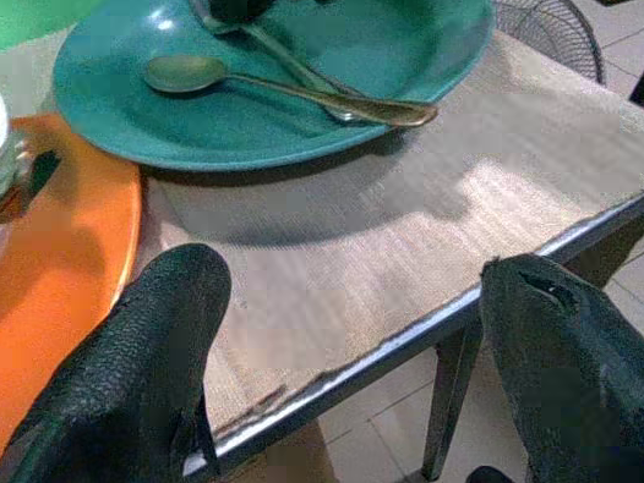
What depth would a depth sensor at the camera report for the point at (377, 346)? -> 7 inches or so.
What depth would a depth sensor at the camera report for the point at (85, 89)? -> 9 inches or so.
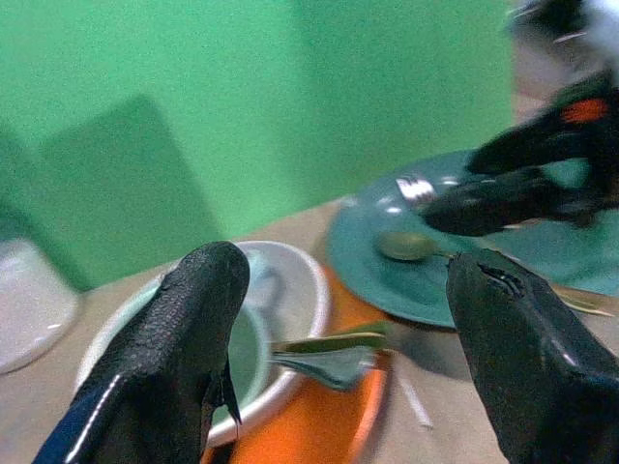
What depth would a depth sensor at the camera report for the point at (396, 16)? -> 14 inches or so.
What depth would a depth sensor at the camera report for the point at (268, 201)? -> 17 inches or so.
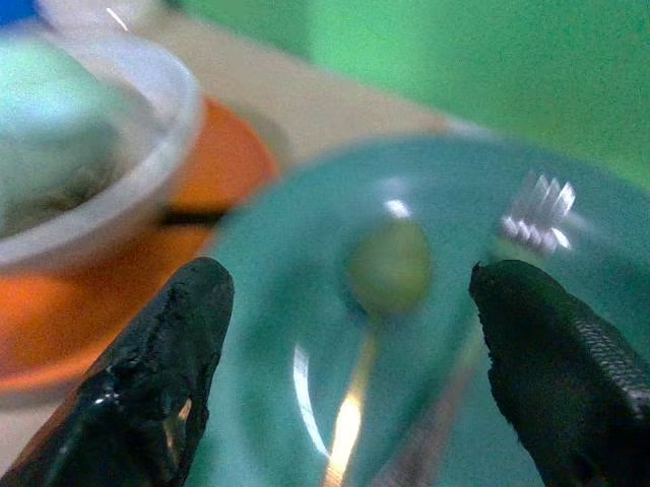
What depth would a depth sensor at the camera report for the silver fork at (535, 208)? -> 7 inches or so.
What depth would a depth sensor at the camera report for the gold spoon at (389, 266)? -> 7 inches or so.
